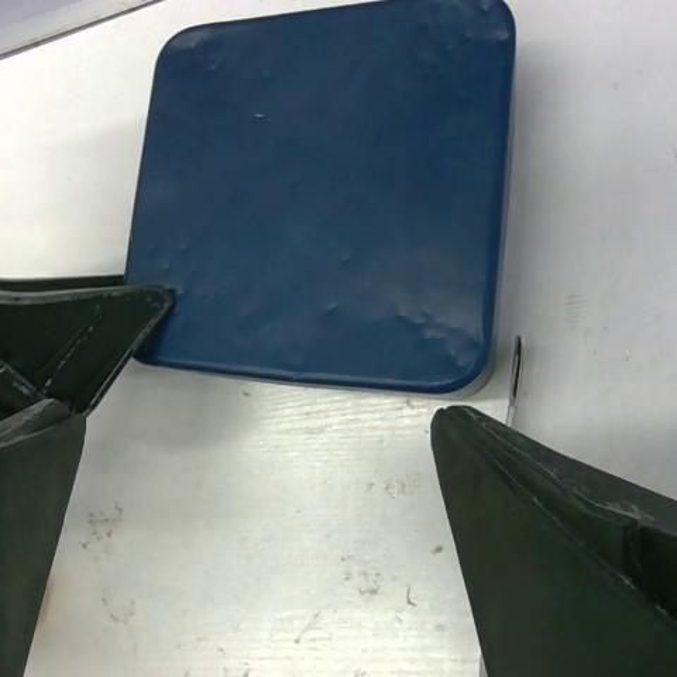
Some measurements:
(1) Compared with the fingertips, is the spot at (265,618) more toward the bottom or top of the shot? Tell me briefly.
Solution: The spot at (265,618) is closer to the bottom edge than the fingertips.
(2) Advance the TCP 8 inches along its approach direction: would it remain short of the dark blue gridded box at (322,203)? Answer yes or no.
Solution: No.
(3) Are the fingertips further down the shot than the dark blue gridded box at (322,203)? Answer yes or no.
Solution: Yes.
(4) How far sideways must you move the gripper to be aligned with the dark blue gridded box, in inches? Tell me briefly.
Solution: Just about 1.1 inches right.
